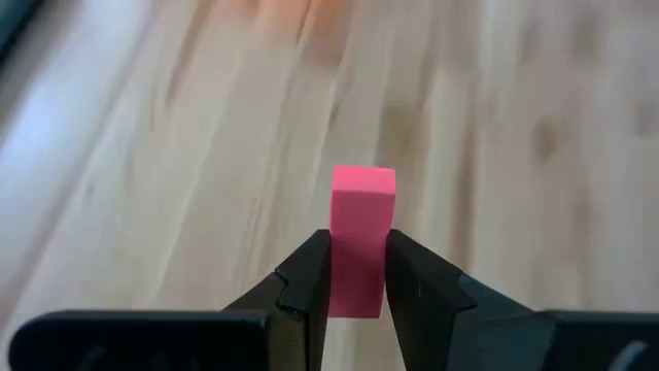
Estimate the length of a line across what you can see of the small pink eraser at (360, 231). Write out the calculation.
True size ~ 4.8 cm
Edges: (355, 317), (365, 167)
Size in pixels = sqrt((365 - 355)**2 + (317 - 167)**2) = 150 px
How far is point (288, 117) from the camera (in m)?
0.294
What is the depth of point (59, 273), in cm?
23.8
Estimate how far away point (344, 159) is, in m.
0.286
